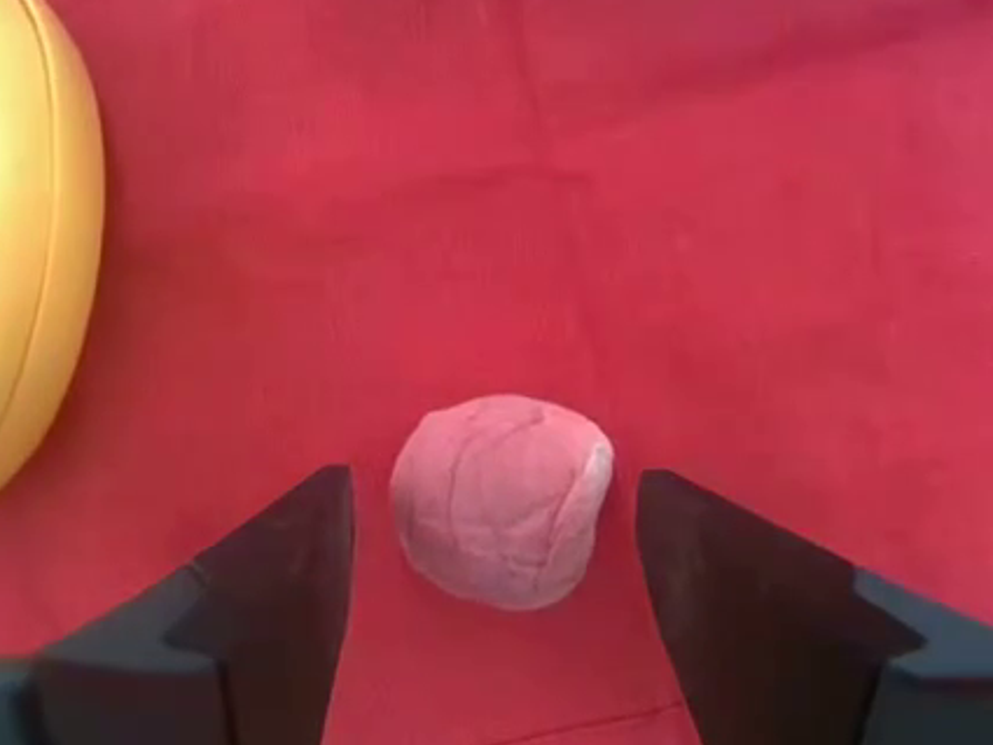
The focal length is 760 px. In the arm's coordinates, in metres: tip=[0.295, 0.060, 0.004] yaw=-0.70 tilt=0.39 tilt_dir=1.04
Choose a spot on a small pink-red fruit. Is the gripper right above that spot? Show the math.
Small pink-red fruit: pixel (501, 498)
Where the gripper would land: (506, 514)
Offset right in the image ~ -0.001 m
Offset up in the image ~ 0.003 m
Image right, in the arm's axes = (cos(yaw), sin(yaw)) = (cos(-0.70), sin(-0.70)) = (0.765, -0.644)
Image up, in the arm's axes = (-sin(yaw), cos(yaw)) = (0.644, 0.765)
Move = offset right * image right + offset up * image up = -0.001 * (0.765, -0.644) + 0.003 * (0.644, 0.765) = (0.001, 0.003) m
Target = tip + move = (0.295, 0.060) + (0.001, 0.003) = (0.296, 0.063) m
Length of the move = sqrt(0.001**2 + 0.003**2) = 0.003 m
Lined up (within 0.02 m)? 0.003 < 0.02, so yes
